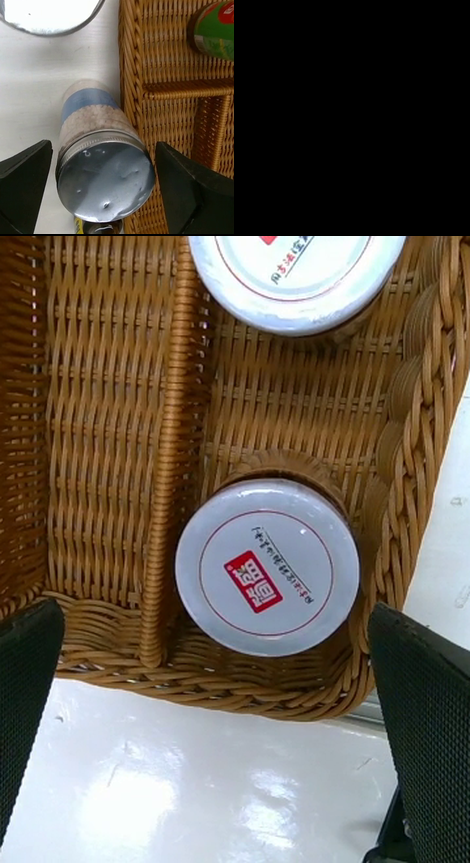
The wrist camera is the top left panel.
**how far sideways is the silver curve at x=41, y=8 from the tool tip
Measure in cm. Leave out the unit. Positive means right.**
-2.3

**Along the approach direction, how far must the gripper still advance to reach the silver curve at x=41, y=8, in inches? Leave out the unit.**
0.4

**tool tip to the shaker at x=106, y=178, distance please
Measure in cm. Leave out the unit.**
3.2

